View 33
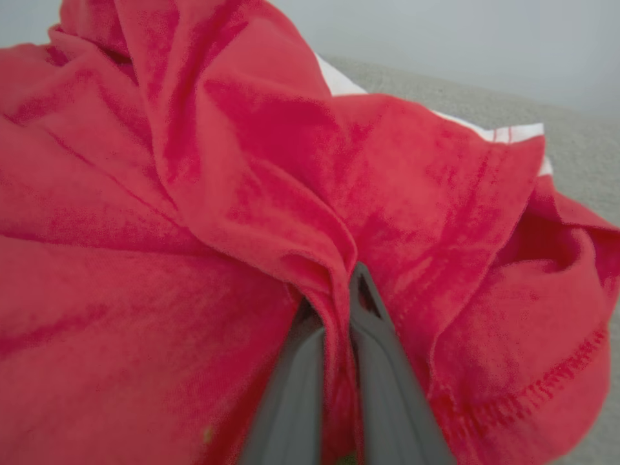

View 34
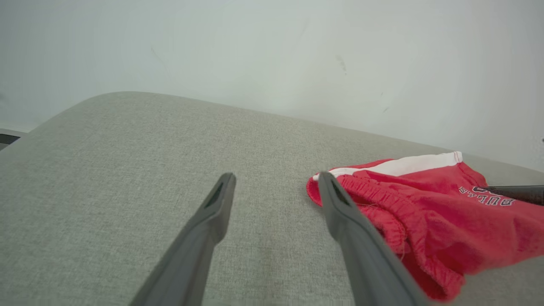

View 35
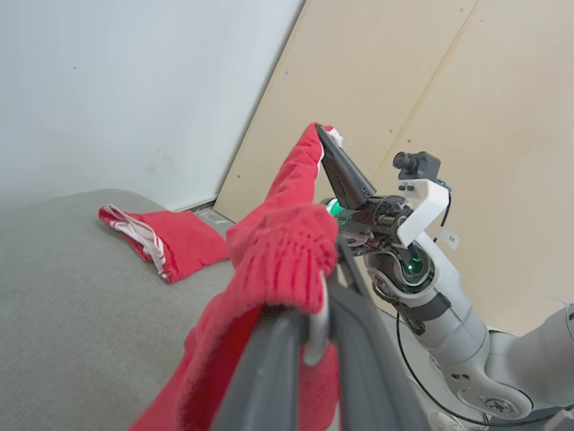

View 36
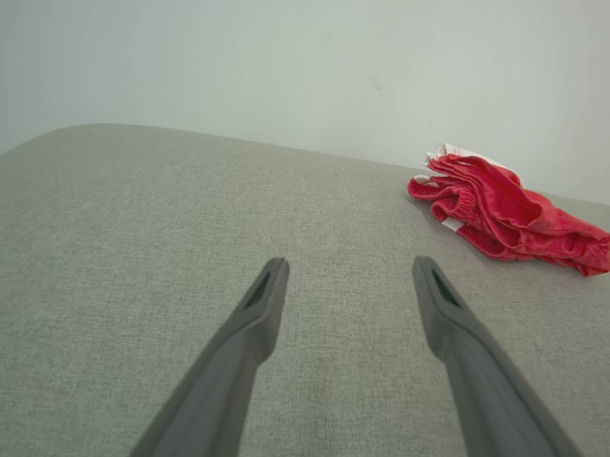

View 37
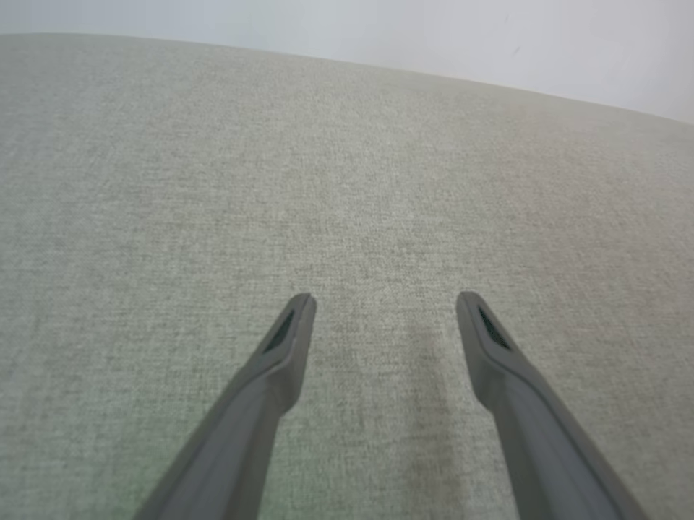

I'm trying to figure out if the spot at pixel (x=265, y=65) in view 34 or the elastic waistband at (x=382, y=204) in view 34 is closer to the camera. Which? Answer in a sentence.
The closer one is the elastic waistband at (x=382, y=204) in view 34.
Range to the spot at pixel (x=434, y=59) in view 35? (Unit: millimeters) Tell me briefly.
Roughly 1262 mm from the viewpoint.
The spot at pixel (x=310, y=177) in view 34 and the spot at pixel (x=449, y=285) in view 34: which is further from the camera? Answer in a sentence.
The spot at pixel (x=310, y=177) in view 34, it's more distant.
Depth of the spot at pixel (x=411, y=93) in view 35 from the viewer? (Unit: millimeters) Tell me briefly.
1340 mm.
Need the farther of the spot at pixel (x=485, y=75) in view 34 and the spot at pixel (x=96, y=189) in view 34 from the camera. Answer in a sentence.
My answer is the spot at pixel (x=485, y=75) in view 34.
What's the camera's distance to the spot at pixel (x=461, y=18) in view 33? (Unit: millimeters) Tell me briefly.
Roughly 283 mm.
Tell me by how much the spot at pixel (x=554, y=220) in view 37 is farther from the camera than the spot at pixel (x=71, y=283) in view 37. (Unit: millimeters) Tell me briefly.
Around 50 mm deeper.
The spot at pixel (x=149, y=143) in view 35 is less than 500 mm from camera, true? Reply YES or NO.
NO
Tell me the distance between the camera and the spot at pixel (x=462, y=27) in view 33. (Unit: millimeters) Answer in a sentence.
Its depth is about 288 mm.
